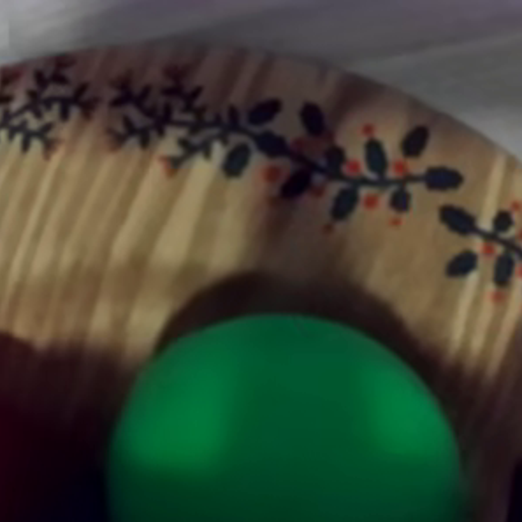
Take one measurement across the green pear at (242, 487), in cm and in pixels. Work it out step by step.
Real span ≈ 5.9 cm
Endpoints: (108, 487), (466, 487)
Span in the image = 466 - 108 = 358 px
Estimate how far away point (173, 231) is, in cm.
13.2
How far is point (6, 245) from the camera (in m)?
0.128
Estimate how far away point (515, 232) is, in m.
0.138
